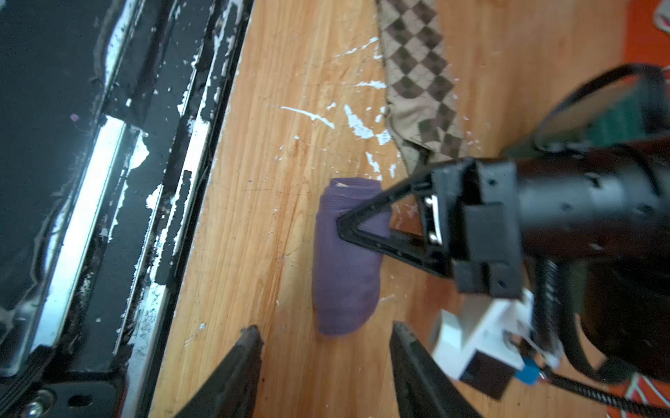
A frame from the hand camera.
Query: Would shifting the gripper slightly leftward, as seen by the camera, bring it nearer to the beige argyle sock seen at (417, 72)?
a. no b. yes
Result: a
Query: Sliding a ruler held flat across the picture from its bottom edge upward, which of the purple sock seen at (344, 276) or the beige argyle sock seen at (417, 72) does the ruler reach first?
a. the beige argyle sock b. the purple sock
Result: b
